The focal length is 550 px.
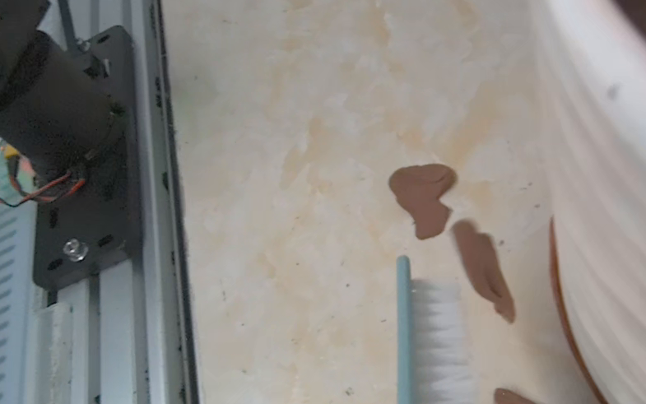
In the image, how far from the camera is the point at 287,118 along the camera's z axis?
353 mm

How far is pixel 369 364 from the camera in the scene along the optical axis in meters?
0.25

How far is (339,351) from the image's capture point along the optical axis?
259 millimetres

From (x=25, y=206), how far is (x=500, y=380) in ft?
1.10

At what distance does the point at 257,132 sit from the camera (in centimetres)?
35.7

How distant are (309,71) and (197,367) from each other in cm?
18.3

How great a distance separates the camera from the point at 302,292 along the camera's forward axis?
11.18 inches

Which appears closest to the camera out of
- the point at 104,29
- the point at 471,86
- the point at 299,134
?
the point at 471,86

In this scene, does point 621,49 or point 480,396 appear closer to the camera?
point 621,49

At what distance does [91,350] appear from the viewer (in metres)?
0.32

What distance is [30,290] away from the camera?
1.192ft

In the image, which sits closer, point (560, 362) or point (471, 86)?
point (560, 362)

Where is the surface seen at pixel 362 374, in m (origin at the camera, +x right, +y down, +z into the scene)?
(0.019, 0.075, 0.248)

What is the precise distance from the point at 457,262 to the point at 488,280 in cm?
1.7

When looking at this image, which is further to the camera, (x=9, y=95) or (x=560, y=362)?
(x=9, y=95)

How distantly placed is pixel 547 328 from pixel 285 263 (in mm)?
139

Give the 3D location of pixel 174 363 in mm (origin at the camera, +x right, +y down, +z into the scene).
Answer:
(-76, 81, 296)

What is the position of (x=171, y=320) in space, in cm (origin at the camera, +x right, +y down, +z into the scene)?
(-8.0, 6.2, 31.1)

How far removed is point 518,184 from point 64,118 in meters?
0.27

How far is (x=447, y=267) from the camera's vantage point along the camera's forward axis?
0.841ft

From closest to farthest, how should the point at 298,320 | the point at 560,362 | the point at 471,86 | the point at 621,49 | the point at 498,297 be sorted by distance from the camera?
the point at 621,49 < the point at 560,362 < the point at 498,297 < the point at 298,320 < the point at 471,86

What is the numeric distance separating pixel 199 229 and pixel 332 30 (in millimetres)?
149

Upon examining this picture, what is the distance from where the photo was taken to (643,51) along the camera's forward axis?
0.237 ft
